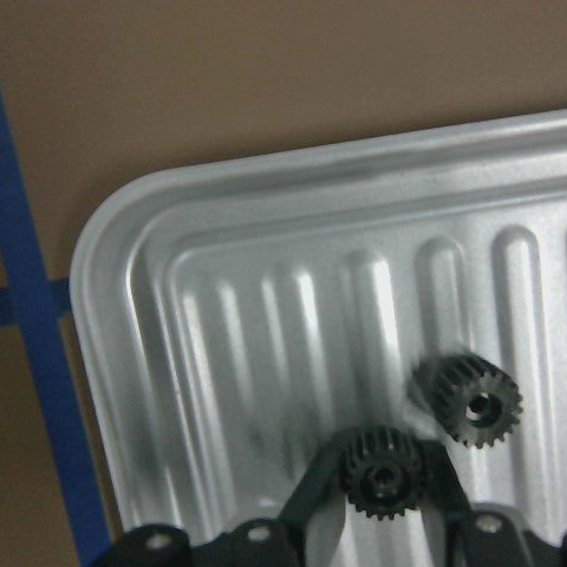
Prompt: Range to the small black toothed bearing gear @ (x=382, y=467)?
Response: Roughly 147 mm.

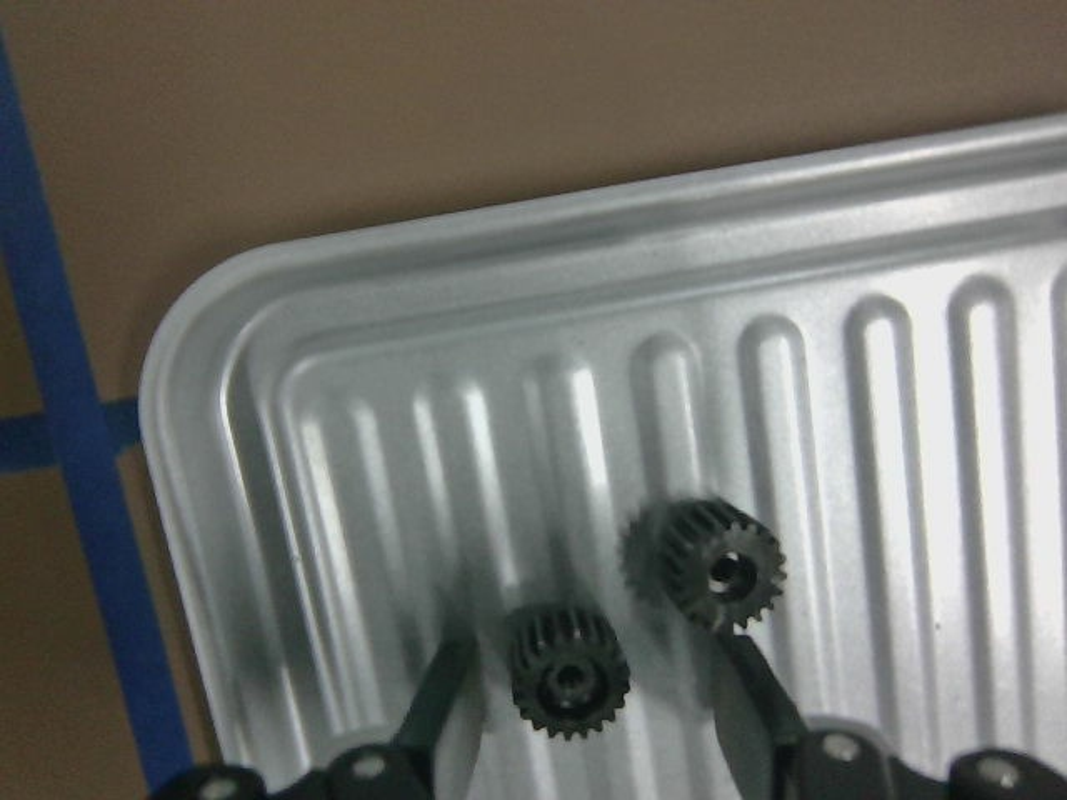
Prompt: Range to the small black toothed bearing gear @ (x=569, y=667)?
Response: Roughly 150 mm.

